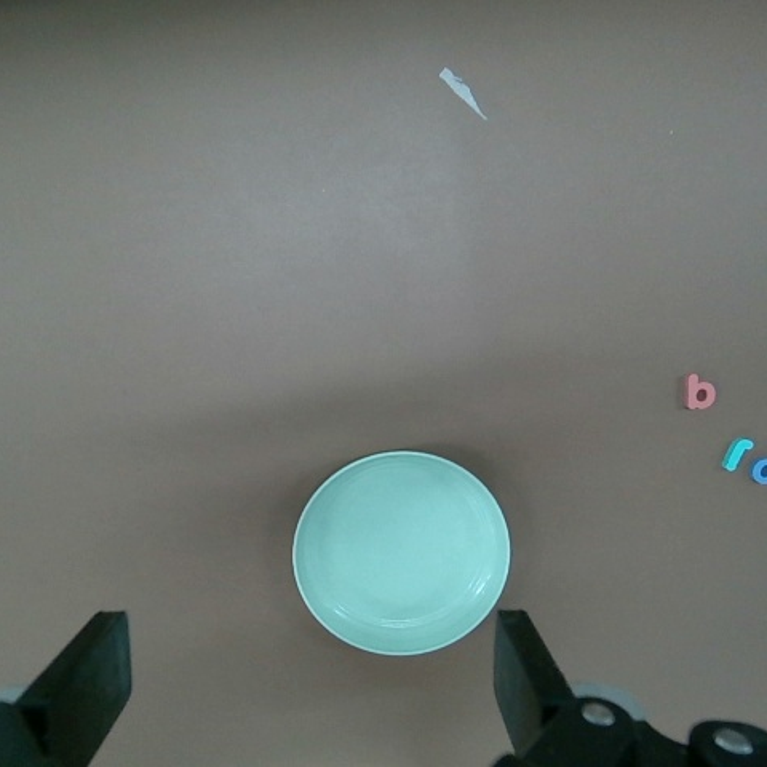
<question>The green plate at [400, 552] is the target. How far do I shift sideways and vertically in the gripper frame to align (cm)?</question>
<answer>5.4 cm right / 12.5 cm down</answer>
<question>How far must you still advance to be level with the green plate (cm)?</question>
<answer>About 40.7 cm</answer>
